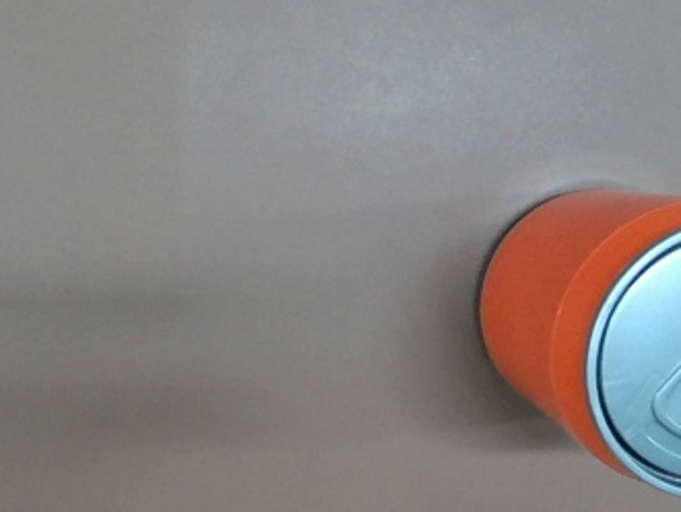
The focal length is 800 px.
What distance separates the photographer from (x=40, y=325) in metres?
0.629

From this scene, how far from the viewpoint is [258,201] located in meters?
0.630

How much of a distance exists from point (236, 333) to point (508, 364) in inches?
8.40

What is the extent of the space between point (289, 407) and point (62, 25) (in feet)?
1.147

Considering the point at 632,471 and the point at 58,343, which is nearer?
the point at 632,471

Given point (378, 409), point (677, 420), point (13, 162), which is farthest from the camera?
point (378, 409)

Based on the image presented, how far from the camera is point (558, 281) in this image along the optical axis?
508 millimetres

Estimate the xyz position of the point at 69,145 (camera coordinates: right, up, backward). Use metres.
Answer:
(-0.212, 0.086, -0.613)

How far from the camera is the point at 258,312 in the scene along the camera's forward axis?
0.642m

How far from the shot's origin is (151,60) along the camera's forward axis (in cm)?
61.0

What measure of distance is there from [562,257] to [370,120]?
0.192 metres

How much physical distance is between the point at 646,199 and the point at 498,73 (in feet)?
0.542

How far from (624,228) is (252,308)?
0.289m

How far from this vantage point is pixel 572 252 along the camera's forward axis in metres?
0.512

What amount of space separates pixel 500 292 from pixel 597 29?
0.215 metres

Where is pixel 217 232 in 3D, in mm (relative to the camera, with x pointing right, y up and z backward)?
(-98, 19, -631)

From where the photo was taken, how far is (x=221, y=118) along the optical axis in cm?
62.0

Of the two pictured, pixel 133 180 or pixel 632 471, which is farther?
pixel 133 180

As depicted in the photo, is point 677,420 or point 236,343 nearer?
point 677,420

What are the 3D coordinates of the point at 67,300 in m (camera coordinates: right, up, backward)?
(-0.221, -0.036, -0.628)

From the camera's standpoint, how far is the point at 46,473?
64.5 centimetres

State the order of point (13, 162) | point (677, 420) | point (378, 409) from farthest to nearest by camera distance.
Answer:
point (378, 409), point (13, 162), point (677, 420)

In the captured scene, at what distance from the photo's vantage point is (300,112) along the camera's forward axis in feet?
2.048
